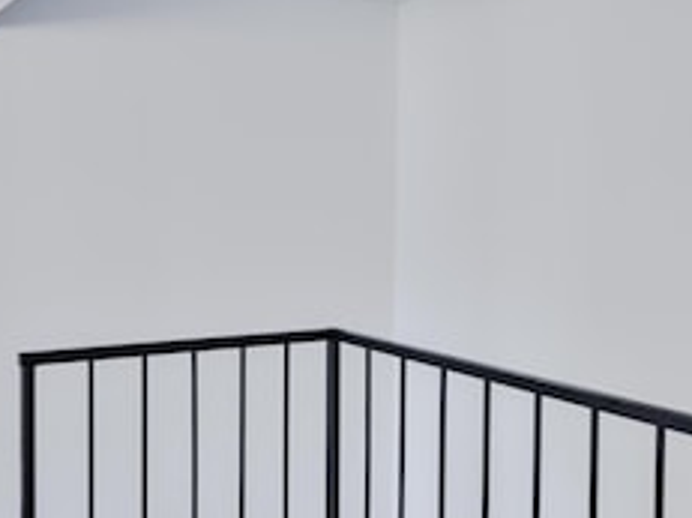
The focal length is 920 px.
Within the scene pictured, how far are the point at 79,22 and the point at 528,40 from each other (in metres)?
1.64

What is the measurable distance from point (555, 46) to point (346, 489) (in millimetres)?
1966

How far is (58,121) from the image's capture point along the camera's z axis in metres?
3.27

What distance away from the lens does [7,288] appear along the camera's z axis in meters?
3.19

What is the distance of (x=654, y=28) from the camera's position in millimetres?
3017

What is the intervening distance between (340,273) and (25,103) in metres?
1.51

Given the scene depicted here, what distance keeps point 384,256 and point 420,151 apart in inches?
18.9

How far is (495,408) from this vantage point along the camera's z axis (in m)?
3.59

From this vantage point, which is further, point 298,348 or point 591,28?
point 298,348

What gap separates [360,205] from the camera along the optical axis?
402 centimetres

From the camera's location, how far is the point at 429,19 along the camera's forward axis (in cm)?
391

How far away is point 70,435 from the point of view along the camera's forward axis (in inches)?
133

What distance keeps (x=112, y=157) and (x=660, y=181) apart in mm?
1880

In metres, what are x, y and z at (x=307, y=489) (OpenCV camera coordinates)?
(-0.18, 0.95, 3.89)

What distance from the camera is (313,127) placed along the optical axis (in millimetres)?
3888

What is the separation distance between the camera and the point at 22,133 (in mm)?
3192

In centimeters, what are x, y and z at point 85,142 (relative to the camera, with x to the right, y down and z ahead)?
(-99, -44, 334)

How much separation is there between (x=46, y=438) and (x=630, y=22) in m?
2.46

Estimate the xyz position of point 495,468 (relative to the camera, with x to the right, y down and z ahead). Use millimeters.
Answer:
(528, 776, 3609)
